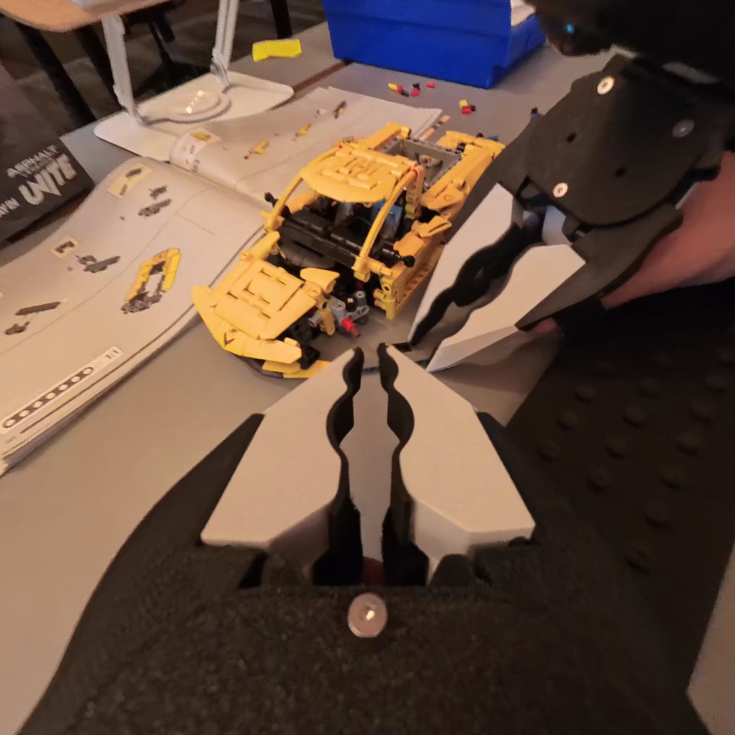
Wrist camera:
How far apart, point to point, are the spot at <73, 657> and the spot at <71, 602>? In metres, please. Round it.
I'd say 0.17 metres.

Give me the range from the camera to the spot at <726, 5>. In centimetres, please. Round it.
Depth: 9 centimetres.

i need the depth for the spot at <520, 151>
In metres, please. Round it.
Close to 0.18 metres.

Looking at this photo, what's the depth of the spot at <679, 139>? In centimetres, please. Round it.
13 centimetres or so.

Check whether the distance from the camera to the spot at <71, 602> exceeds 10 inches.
No.

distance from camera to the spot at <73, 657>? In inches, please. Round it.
Around 2 inches.

